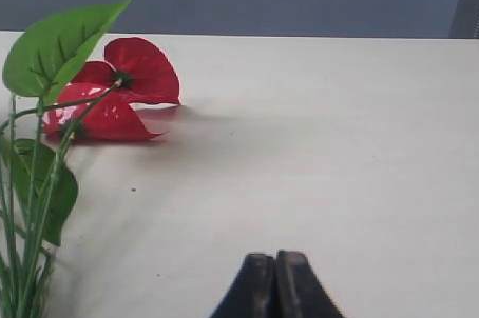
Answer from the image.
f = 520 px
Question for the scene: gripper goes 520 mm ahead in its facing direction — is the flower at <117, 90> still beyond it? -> No.
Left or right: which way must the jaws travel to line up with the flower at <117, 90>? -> Left.
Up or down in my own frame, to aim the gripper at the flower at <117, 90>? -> Down.
